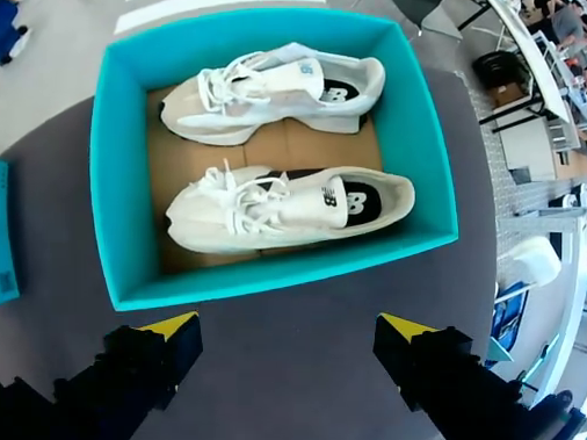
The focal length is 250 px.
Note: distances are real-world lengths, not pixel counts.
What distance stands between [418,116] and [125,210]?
14.31 inches

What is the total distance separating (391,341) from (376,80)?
0.27 m

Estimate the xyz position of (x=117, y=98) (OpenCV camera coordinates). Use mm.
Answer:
(-208, -148, 208)

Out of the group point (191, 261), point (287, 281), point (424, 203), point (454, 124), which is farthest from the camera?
point (454, 124)

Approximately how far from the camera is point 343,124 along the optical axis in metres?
0.33

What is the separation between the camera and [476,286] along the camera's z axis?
16.17 inches

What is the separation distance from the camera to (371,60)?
0.24m

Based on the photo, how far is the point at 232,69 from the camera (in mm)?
239

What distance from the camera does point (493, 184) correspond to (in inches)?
54.53

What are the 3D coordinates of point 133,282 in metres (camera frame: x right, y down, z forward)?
(-0.172, 0.066, 0.217)

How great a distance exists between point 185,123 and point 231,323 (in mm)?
281

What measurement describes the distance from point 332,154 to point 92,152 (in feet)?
1.02

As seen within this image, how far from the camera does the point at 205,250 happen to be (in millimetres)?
271

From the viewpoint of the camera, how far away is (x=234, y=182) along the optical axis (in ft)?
0.78

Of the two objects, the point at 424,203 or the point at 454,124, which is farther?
the point at 454,124

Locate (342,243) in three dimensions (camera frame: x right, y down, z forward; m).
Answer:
(0.068, 0.032, 0.331)

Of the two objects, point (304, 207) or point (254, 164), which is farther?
point (254, 164)

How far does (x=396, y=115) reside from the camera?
0.30 m

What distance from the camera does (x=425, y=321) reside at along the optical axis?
38.5 centimetres

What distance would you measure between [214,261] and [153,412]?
0.35 metres

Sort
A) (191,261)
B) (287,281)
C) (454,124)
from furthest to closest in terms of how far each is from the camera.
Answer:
(454,124) → (191,261) → (287,281)

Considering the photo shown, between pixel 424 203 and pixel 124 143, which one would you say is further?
pixel 424 203

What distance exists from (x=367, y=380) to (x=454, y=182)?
41.0 cm
